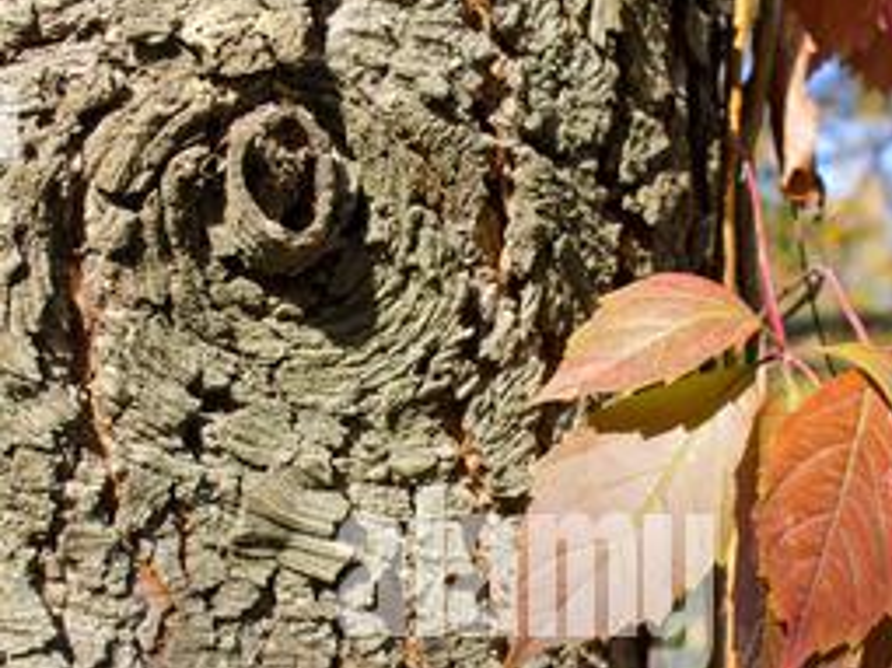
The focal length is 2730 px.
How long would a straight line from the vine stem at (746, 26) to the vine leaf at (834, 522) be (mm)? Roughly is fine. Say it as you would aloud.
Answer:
two hundred thirty-five millimetres
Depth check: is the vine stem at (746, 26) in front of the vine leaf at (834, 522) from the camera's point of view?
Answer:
no
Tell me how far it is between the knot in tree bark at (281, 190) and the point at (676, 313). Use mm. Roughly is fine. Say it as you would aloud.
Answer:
one hundred twenty-six millimetres
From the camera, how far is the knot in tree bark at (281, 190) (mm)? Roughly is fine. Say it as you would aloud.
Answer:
eight hundred twenty-seven millimetres
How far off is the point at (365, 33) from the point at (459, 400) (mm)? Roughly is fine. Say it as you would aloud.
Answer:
one hundred sixteen millimetres
